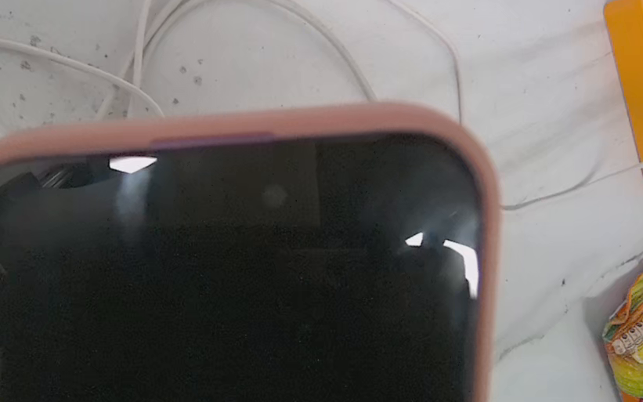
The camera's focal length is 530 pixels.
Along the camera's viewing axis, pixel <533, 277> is 44.4cm out.
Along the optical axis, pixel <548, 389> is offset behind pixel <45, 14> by 19.9cm.
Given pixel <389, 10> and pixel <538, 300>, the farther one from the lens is pixel <538, 300>.
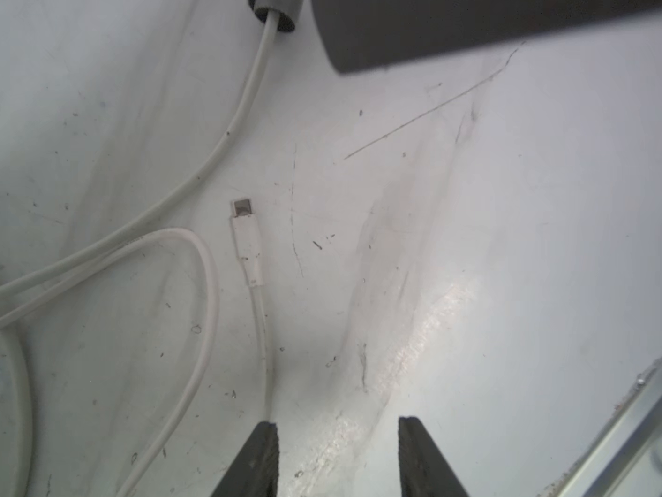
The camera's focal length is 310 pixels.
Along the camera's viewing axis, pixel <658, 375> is 14.9cm out.
